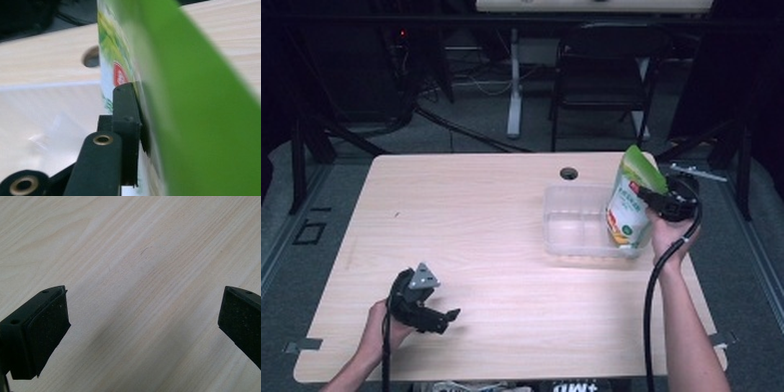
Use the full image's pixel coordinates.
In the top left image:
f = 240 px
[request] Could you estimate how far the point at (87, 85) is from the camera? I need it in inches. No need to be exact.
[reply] 8 in
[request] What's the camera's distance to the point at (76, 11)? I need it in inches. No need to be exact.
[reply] 65 in
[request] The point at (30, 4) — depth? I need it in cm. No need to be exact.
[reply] 153 cm
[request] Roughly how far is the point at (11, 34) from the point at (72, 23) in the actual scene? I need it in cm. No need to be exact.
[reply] 47 cm
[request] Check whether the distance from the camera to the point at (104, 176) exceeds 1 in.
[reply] Yes
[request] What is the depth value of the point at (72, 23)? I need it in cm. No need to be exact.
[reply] 160 cm
